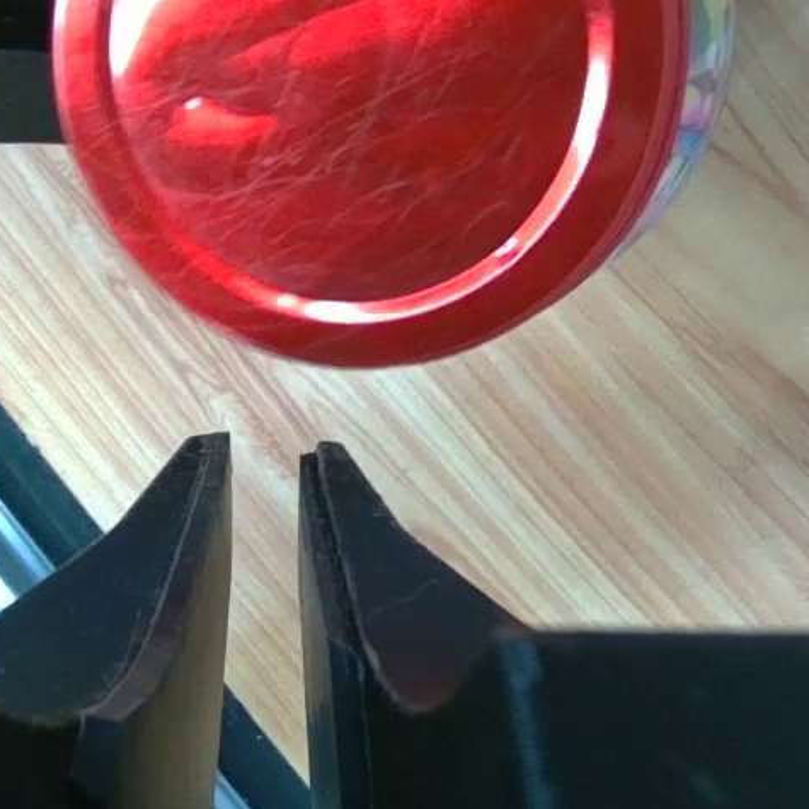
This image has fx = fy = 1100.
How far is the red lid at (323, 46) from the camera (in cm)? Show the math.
Physical size: about 6.2 cm
Edges: (55, 46), (685, 46)
Size in the image = 685 - 55 = 630 px
Distance from the camera = focal length * physical size / size in the image = 1100 * 6.2 / 630 = 10.8 cm
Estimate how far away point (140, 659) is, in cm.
7.7
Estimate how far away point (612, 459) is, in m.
0.244
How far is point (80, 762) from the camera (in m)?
0.046
